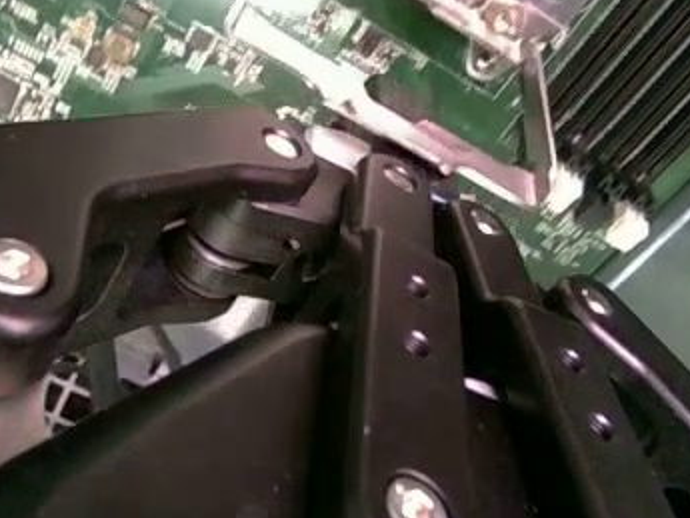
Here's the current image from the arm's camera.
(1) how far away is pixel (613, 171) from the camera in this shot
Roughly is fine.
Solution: 19 centimeters
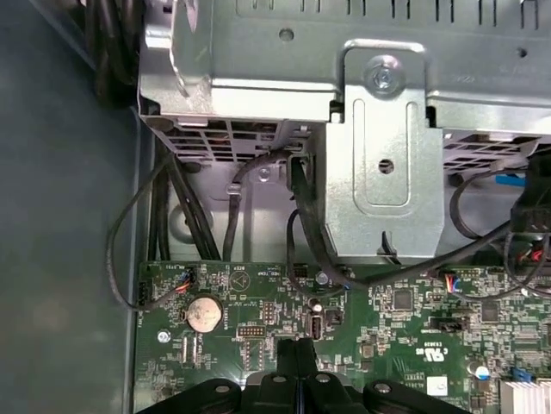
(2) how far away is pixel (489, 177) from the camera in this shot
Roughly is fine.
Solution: 24 centimeters
